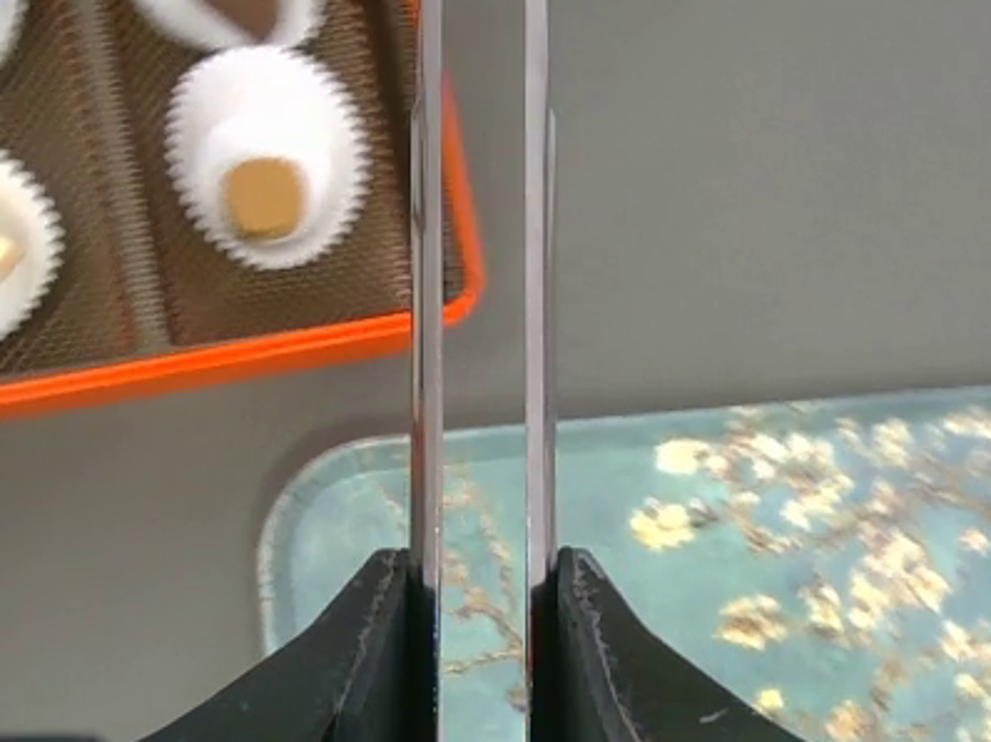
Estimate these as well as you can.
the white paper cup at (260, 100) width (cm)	6.7
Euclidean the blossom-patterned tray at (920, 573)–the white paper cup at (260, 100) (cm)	32.9
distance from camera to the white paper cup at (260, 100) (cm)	34.1
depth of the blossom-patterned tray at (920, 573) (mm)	416
